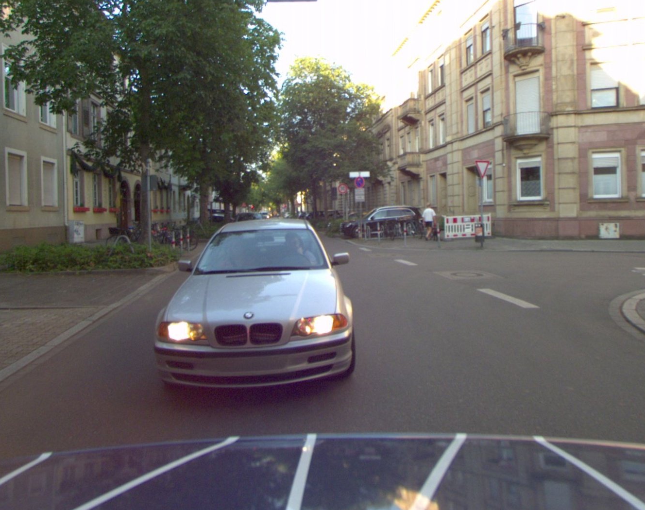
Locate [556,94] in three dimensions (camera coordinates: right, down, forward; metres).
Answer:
(9.42, -6.46, 17.49)

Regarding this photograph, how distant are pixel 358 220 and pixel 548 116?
409 inches

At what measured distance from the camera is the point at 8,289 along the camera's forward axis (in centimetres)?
969

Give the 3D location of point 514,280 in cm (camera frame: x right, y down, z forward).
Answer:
(427, 52, 1005)

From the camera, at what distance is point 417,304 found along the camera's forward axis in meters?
7.61

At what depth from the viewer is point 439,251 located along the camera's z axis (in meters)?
17.2

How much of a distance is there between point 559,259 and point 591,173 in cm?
640

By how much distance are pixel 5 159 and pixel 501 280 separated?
656 inches

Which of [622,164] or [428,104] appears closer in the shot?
[622,164]

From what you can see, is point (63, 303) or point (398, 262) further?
point (398, 262)

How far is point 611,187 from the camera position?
58.1ft

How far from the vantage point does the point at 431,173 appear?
28227 mm

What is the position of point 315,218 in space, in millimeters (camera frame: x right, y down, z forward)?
(-630, -3727, 43903)

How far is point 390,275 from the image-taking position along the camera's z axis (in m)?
10.9

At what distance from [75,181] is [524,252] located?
67.1 feet

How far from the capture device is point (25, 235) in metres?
16.6

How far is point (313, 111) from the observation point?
33814 mm

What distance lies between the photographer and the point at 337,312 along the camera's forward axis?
13.2 feet

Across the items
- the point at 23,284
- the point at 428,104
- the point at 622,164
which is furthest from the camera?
the point at 428,104

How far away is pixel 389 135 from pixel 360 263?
84.4ft

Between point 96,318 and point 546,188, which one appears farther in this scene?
point 546,188

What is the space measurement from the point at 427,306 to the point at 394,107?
30534mm

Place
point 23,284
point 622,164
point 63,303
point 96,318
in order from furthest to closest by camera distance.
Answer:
point 622,164 > point 23,284 > point 63,303 > point 96,318
